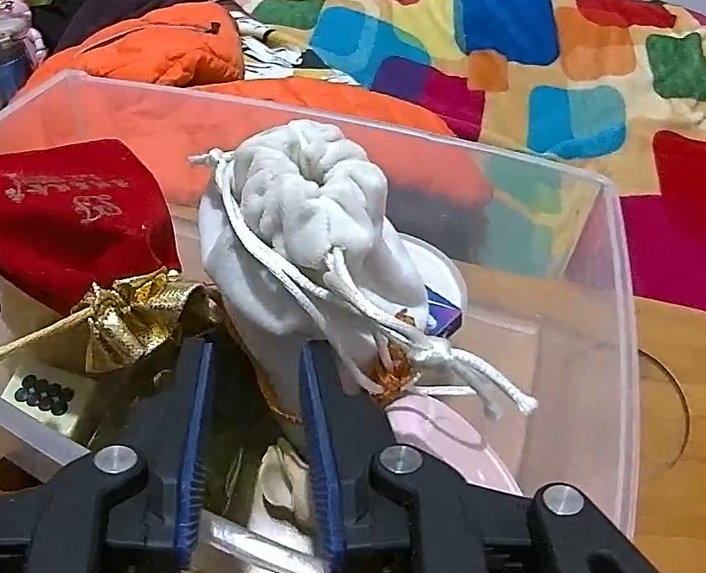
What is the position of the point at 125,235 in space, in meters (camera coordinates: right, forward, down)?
(-0.065, 0.144, -0.014)

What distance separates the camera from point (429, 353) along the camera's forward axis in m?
0.13

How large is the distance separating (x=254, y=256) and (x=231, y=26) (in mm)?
403

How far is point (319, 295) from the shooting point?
120mm

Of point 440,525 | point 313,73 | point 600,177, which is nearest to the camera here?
point 440,525

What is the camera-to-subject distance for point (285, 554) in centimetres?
9.0

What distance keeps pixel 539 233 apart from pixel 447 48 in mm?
552

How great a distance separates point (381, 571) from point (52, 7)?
4.101 feet

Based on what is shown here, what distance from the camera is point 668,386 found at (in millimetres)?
215

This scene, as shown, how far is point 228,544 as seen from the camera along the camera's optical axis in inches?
3.56

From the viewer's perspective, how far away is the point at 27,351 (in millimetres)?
133

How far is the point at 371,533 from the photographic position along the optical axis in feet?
0.23

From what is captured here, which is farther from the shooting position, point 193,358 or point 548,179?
point 548,179

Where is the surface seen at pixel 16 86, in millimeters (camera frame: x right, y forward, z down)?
(-674, 873, -401)

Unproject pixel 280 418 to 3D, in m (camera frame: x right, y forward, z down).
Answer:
(-0.020, 0.148, 0.038)

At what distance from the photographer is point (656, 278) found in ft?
1.36

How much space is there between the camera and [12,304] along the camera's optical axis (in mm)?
140

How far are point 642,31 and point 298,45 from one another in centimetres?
45.6

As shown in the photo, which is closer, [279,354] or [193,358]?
[193,358]

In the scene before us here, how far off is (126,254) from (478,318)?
15.3 centimetres

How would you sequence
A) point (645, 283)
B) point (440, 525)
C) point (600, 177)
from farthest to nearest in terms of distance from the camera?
point (645, 283)
point (600, 177)
point (440, 525)

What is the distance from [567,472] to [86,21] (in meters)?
1.00
